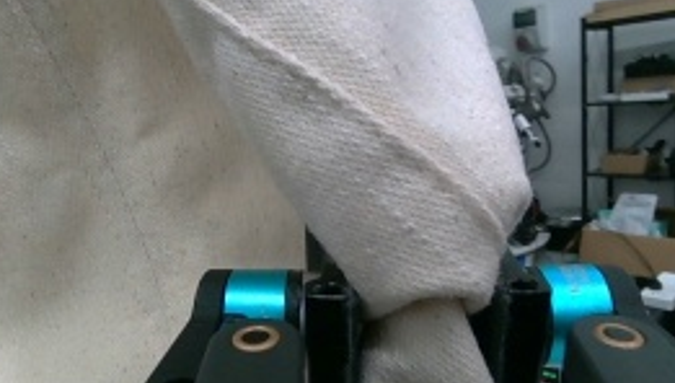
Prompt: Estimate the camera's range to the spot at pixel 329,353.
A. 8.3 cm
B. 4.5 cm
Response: A

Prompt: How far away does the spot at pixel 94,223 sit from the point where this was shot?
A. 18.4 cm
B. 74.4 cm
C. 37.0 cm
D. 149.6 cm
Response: A

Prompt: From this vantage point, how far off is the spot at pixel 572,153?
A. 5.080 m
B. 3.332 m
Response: B

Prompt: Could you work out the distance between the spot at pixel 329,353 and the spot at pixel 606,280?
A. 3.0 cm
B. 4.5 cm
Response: B

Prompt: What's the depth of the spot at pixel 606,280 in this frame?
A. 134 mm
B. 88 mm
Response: B

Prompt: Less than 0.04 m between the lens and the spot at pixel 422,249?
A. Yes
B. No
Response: B

